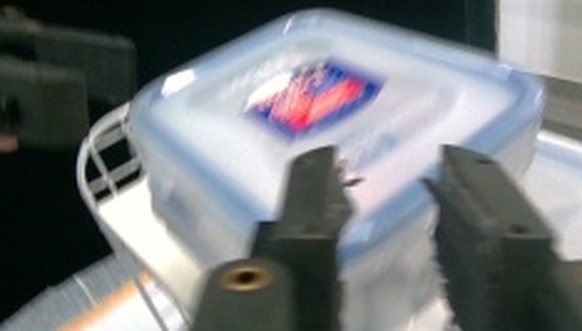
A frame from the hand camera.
Of the small box located at 339,113 and the point at 309,192, the shallower in depth is the point at 309,192.
The distance of the small box located at 339,113 from the point at 309,192 is about 9.0 cm.
Relative to the camera, the point at 162,11 sits at a depth of 136.1 cm.
